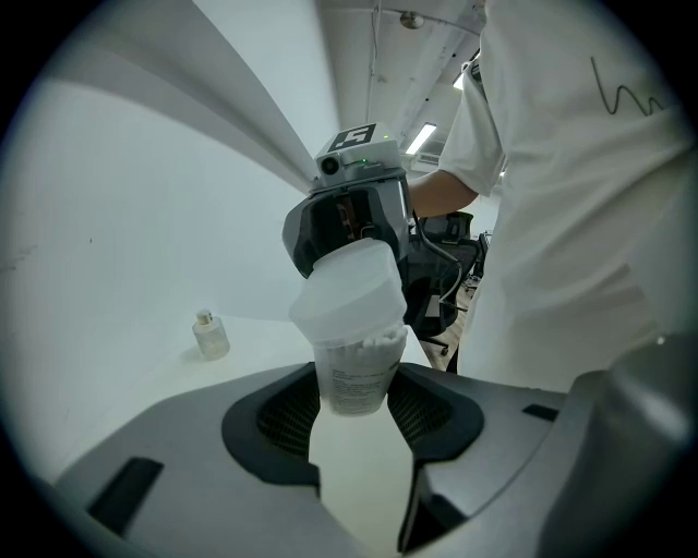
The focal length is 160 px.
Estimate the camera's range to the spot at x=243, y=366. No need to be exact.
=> 11 in
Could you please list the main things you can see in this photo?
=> A clear plastic container with a frosted lid, a small glass bottle, a second gripper device, a person in a white shirt, and an office chair are in view.
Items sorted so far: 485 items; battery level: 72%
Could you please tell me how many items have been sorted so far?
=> 485 items
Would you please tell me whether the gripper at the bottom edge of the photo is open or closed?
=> Partly open, around a container.
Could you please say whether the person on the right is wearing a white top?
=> Yes, a white top.
